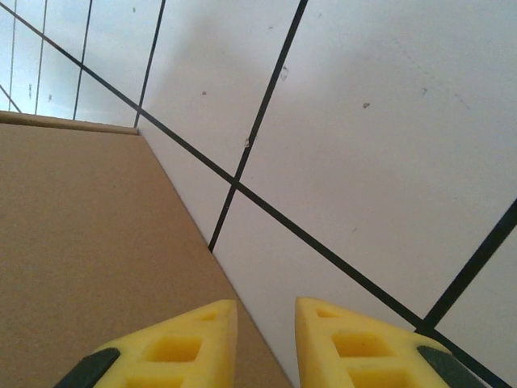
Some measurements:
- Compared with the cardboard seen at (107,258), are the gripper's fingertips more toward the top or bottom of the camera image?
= bottom
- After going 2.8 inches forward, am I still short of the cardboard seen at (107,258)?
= no
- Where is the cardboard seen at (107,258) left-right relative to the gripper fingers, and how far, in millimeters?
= left: 68
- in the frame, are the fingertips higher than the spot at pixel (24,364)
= yes
